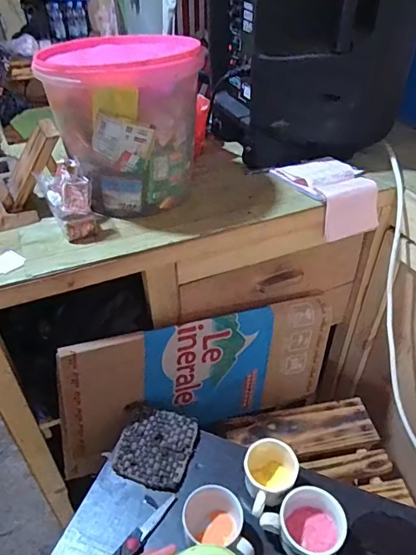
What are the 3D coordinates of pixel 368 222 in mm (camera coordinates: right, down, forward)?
(304, -104, 811)

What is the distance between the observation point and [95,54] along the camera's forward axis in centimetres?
71.3

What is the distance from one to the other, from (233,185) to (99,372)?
426 mm

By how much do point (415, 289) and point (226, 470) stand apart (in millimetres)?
504

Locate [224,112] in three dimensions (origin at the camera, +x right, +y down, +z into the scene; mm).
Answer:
(36, -367, 956)

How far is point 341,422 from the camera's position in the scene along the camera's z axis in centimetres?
88.7

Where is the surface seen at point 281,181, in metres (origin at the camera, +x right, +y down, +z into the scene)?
(0.144, -0.186, 0.834)

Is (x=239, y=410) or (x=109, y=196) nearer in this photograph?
(x=109, y=196)

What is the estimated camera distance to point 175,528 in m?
0.631

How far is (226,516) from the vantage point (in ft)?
2.069

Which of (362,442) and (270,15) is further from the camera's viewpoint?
(362,442)

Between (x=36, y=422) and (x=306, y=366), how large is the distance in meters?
0.549

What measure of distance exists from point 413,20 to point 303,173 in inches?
11.63

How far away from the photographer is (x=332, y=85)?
2.495ft

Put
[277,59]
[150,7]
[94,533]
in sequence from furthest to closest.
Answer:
[150,7]
[277,59]
[94,533]

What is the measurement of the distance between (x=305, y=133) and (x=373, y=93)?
135mm

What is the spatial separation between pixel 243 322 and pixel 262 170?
30.7cm

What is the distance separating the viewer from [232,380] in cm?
85.1

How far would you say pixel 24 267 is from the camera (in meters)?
0.638

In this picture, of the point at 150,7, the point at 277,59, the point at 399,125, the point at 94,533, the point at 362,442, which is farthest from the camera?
the point at 150,7

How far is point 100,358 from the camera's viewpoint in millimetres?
702

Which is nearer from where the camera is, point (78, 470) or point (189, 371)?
point (189, 371)

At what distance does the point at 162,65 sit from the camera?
1.957ft
